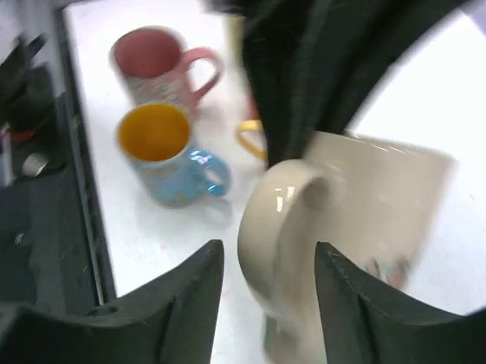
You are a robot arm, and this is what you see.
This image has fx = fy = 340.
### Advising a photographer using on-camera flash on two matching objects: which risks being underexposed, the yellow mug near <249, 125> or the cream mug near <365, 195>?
the yellow mug

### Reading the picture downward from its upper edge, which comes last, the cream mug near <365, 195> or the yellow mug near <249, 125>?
the cream mug

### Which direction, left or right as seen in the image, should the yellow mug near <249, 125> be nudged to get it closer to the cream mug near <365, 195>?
right

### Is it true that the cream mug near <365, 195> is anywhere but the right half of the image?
no

